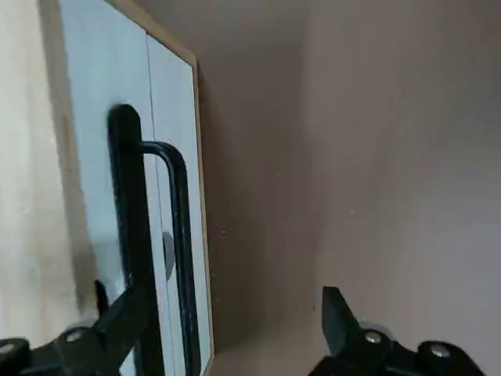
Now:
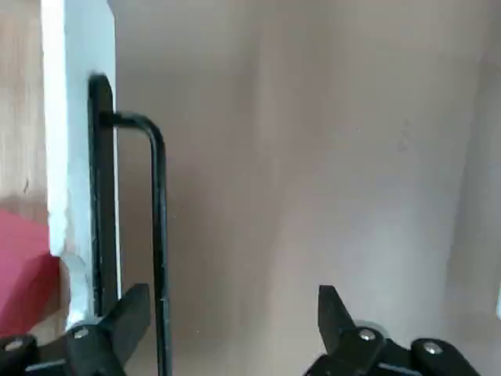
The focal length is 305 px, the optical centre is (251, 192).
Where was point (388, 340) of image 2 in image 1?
on the gripper
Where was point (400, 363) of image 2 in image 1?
on the gripper
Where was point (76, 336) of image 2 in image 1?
on the gripper
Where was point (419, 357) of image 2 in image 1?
on the gripper
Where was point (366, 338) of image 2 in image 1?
on the gripper
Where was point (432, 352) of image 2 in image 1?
on the gripper
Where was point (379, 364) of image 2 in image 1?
on the gripper
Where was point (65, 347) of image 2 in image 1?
on the gripper
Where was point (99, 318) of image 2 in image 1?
on the gripper
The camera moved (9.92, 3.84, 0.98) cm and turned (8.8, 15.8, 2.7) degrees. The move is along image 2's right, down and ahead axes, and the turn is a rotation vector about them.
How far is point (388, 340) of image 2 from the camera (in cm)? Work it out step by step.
Match in image 1: it moves with the camera, so can't triangulate
Estimated depth ≈ 10.1 cm
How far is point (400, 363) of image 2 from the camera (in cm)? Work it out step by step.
Match in image 1: it moves with the camera, so can't triangulate
Estimated depth ≈ 9.2 cm
